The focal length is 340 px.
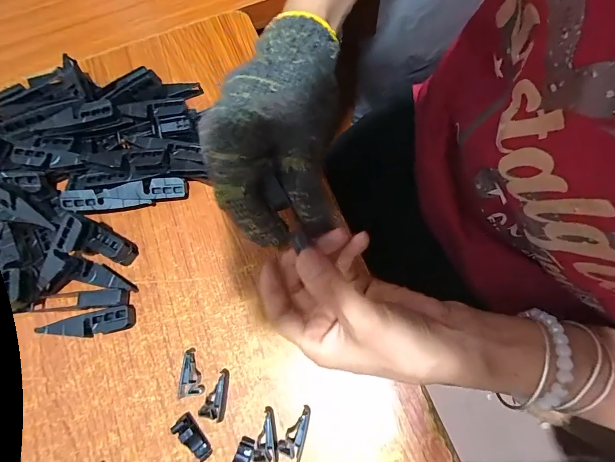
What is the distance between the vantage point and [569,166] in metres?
0.166

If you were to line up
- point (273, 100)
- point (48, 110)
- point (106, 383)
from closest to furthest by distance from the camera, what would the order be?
1. point (273, 100)
2. point (106, 383)
3. point (48, 110)

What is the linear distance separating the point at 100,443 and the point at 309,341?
159mm

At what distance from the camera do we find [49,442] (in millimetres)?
227

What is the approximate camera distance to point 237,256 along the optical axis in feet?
0.872

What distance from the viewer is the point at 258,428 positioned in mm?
224

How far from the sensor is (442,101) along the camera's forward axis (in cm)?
30.5

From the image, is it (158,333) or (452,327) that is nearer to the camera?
(452,327)

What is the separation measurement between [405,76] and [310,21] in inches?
14.52

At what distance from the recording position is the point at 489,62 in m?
0.255

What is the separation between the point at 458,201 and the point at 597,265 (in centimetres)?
12.4

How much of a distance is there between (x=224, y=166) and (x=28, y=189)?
0.649 ft

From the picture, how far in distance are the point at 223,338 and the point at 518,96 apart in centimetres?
24.4

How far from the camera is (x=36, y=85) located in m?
0.306

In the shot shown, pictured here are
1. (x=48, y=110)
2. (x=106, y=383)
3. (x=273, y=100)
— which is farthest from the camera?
(x=48, y=110)

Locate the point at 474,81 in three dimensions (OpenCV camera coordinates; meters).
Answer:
(0.134, -0.120, 0.271)

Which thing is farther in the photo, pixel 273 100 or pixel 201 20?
pixel 201 20

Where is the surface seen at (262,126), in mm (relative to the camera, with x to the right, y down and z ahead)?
(-25, -58, 185)

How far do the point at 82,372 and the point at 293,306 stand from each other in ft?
0.528

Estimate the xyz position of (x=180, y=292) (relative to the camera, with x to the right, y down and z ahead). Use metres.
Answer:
(-0.097, 0.047, 0.258)

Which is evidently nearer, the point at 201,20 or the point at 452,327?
the point at 452,327

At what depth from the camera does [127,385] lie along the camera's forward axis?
0.237m

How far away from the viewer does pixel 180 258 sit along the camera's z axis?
0.267m
